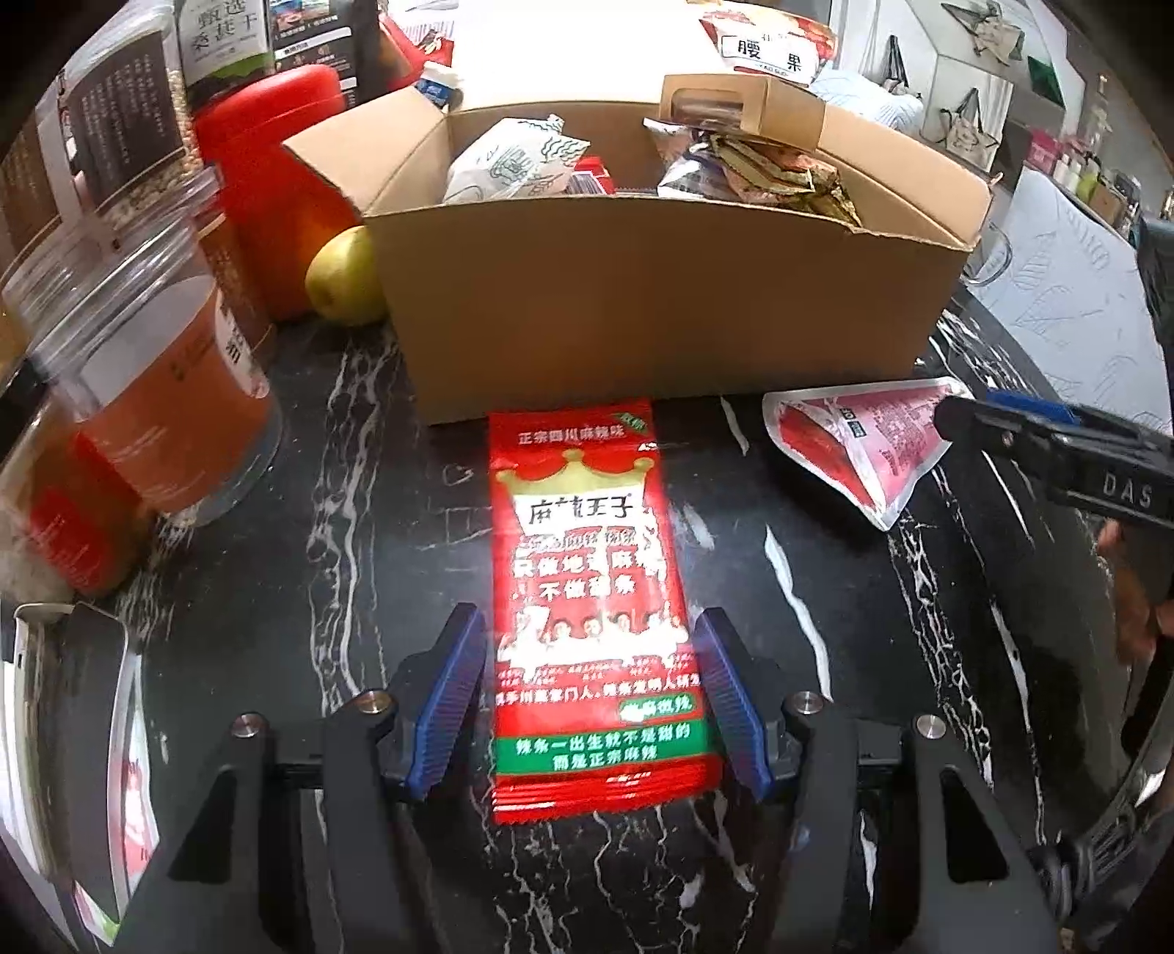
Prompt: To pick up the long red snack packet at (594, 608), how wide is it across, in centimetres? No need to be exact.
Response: 5 cm

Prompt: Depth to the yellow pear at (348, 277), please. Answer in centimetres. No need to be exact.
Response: 17 cm

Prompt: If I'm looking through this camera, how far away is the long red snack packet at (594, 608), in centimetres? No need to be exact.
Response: 12 cm

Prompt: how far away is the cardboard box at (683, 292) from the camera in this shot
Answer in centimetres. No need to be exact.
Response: 13 cm

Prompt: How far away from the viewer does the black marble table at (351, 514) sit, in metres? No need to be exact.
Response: 0.15 m

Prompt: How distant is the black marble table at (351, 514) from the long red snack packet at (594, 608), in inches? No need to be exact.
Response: 4 in

